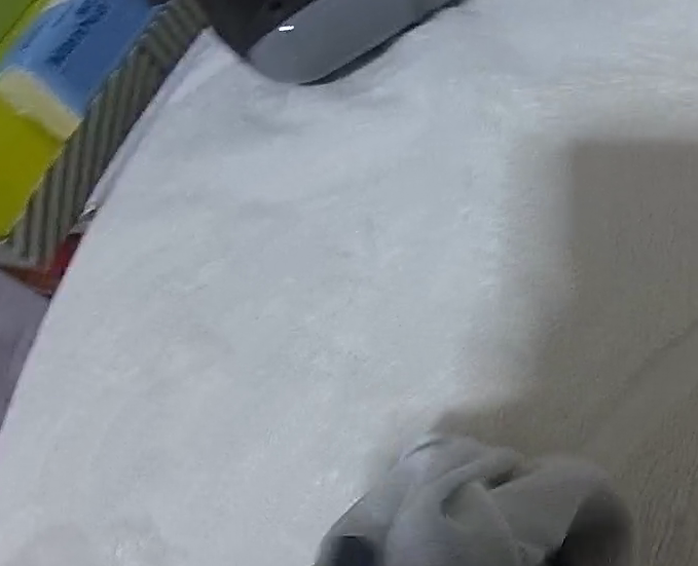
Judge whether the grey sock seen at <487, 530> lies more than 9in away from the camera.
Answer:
no
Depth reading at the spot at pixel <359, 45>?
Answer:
about 9.9in
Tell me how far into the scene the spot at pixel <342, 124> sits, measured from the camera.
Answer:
about 9.7in
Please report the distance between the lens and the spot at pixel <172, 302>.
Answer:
about 9.7in
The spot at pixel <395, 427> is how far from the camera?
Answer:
about 6.6in
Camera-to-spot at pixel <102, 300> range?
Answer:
about 11.0in
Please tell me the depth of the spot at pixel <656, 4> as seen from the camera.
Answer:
about 7.8in
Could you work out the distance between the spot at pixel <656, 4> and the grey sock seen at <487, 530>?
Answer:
about 7.9in
